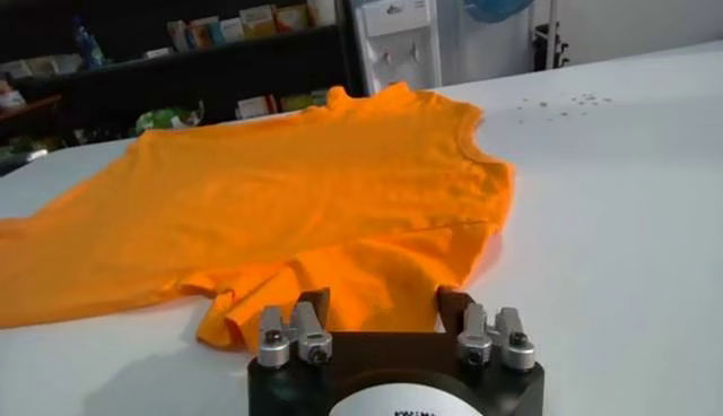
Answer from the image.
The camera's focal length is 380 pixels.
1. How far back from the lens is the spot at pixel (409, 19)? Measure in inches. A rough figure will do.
53 inches.
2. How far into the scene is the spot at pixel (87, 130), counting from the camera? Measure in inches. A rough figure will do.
77 inches.
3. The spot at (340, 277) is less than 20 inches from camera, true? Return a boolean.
True
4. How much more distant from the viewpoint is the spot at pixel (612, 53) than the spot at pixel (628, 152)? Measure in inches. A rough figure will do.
54 inches.
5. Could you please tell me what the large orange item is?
A piece of clothing
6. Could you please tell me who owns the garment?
Sorry, the photo can't show that.
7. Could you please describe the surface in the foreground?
It is a smooth, plain white tabletop.
